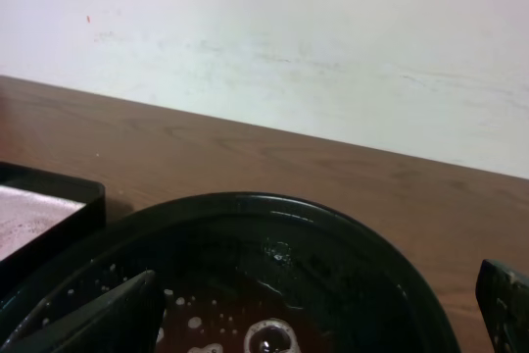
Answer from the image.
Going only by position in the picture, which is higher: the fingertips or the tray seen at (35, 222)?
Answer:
the tray seen at (35, 222)
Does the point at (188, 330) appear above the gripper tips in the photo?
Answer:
no
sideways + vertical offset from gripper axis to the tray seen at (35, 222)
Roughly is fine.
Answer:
297 mm left, 115 mm down
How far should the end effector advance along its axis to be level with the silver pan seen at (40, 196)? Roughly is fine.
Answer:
roughly 254 mm
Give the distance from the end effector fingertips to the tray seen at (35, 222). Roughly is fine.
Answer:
roughly 383 mm
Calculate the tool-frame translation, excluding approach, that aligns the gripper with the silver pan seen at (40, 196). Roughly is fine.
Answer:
321 mm left, 106 mm down
